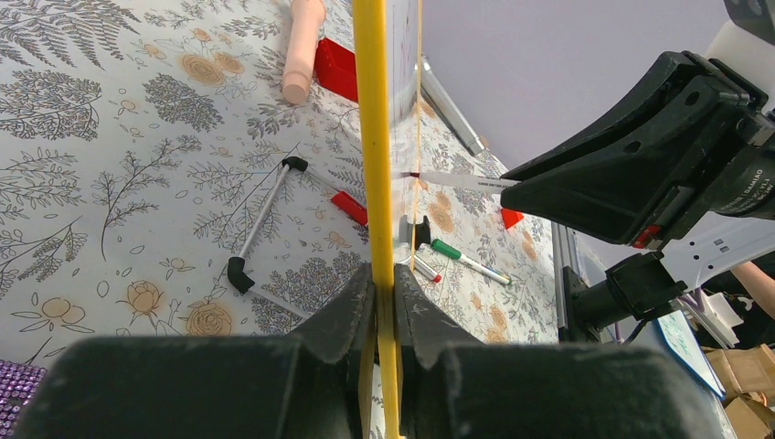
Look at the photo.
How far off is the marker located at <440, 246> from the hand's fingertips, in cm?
The marker located at <440, 246> is 31.3 centimeters away.
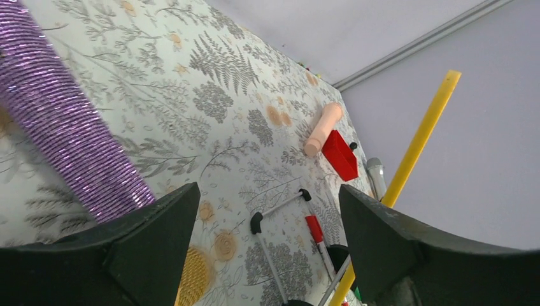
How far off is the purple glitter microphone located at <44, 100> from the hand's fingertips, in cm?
The purple glitter microphone located at <44, 100> is 13.6 centimeters away.
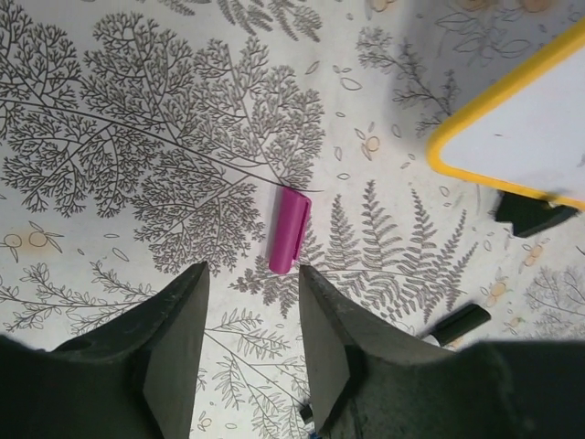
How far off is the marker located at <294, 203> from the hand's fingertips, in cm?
The marker located at <294, 203> is 5.0 centimeters away.
